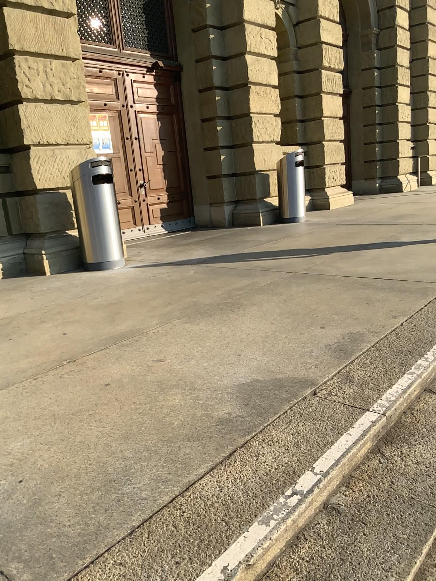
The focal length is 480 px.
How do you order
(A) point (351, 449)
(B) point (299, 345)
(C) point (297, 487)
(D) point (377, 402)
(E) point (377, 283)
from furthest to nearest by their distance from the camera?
(E) point (377, 283) > (B) point (299, 345) > (D) point (377, 402) > (A) point (351, 449) > (C) point (297, 487)

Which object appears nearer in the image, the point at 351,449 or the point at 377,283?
the point at 351,449

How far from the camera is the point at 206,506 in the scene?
147 cm

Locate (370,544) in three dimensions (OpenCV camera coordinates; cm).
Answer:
(46, 79, 146)

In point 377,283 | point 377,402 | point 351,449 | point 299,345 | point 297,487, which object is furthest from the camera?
point 377,283

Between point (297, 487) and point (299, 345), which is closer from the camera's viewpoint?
point (297, 487)

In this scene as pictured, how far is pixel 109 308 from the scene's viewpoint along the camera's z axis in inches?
148

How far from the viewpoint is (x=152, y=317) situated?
3.46 m

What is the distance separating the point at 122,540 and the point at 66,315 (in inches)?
99.4

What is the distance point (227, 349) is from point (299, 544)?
1364mm

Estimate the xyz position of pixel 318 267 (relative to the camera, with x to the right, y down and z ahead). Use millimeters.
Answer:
(940, -152, 4492)

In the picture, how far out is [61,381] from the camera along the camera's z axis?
2.50m

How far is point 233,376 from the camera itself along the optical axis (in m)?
2.41

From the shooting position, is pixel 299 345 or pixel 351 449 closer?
pixel 351 449

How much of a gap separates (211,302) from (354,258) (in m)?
1.69

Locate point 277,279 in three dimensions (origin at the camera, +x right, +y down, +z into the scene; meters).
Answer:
(0.53, -0.04, 4.25)

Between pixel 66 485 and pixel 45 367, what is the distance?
118cm

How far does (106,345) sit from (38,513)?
152 cm

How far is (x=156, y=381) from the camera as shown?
242 centimetres

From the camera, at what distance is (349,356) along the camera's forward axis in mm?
2508

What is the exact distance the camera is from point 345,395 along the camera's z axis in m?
2.10

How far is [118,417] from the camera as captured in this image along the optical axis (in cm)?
208

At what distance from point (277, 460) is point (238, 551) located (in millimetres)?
421
